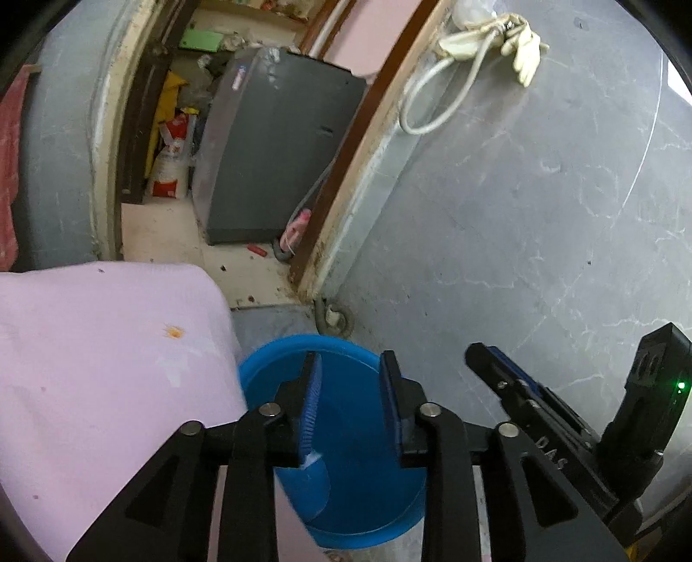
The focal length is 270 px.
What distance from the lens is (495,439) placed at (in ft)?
0.215

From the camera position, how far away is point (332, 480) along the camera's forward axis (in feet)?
1.385

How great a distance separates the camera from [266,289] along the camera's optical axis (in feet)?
3.269

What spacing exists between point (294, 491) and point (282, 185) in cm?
105.3

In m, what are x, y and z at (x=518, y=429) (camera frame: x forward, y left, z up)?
(0.065, -0.057, -0.045)

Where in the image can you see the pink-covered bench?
[100,359]

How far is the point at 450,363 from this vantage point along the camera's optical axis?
679mm

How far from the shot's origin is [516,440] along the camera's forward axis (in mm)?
61

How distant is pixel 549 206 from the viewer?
44.6 centimetres

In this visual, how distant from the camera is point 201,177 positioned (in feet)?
3.283

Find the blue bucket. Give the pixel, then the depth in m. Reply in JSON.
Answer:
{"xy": [346, 437], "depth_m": 0.417}

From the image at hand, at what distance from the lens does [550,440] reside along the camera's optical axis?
0.246ft

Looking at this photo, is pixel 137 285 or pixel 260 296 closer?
pixel 137 285

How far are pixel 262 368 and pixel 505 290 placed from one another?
55.2 centimetres

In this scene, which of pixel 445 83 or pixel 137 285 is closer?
pixel 137 285

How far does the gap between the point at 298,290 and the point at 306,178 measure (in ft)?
1.591

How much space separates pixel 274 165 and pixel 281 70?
0.389 m

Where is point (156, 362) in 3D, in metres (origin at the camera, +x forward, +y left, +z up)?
(0.134, 0.123, -0.046)
